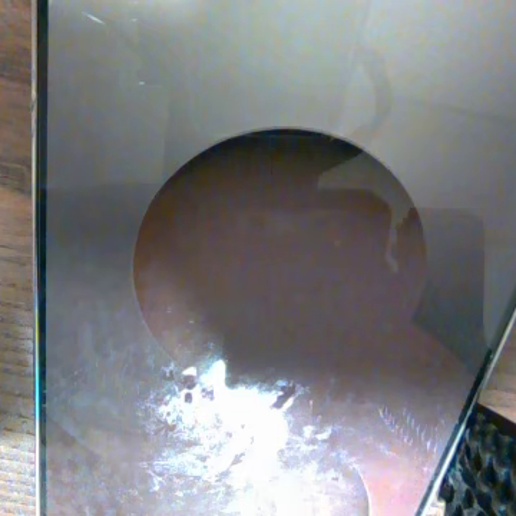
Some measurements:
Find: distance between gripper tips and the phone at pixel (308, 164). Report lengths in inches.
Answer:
2.2 in.
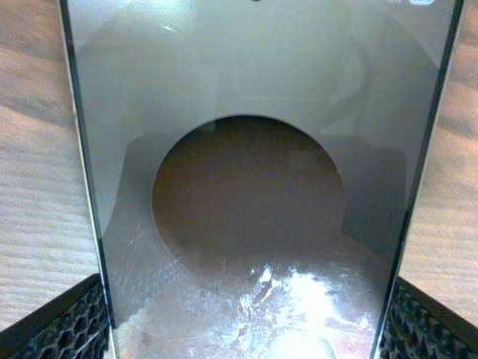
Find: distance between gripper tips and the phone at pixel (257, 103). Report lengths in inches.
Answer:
2.2 in.
